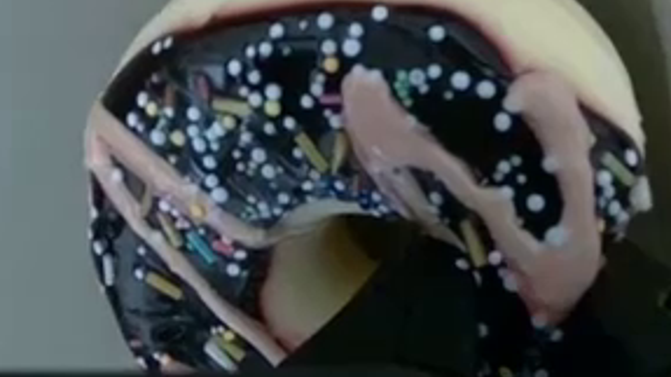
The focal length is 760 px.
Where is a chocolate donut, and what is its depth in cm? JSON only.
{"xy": [372, 73], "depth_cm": 7.7}
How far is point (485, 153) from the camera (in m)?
0.08
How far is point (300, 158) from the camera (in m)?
0.08
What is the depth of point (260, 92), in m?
0.08
